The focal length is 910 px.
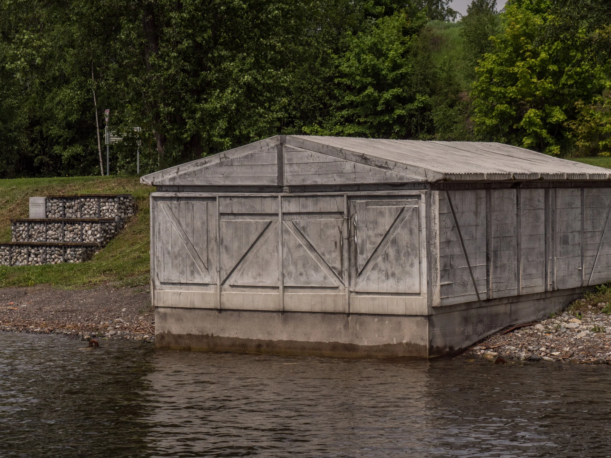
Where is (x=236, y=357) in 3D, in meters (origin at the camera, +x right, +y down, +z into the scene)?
(-1.33, 2.49, 17.60)

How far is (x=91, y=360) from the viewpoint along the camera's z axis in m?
17.5

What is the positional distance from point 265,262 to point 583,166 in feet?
28.6

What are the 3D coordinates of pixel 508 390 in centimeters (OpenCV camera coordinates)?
(315, 250, 1412)

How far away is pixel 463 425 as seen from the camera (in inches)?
476

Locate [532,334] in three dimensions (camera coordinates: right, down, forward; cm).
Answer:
(448, 208, 1796)

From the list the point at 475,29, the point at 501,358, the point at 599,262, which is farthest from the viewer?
the point at 475,29

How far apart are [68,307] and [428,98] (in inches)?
1488

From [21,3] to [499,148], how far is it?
2111cm

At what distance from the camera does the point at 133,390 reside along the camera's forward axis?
1473 cm

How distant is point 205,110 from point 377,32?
27.6 m

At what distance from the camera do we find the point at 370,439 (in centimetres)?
1151

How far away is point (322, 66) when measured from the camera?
202 feet

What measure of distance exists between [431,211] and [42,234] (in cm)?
2057

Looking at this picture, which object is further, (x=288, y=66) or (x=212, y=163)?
(x=288, y=66)

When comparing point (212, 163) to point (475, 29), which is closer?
point (212, 163)

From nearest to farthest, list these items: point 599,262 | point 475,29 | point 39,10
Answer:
point 599,262, point 39,10, point 475,29

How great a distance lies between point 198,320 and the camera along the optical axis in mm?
18517

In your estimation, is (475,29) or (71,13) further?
(475,29)

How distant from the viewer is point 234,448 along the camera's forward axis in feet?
36.6

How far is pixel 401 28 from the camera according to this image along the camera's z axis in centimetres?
6064

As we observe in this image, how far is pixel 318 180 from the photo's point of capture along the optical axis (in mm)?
17233

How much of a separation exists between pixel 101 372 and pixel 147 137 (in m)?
20.8
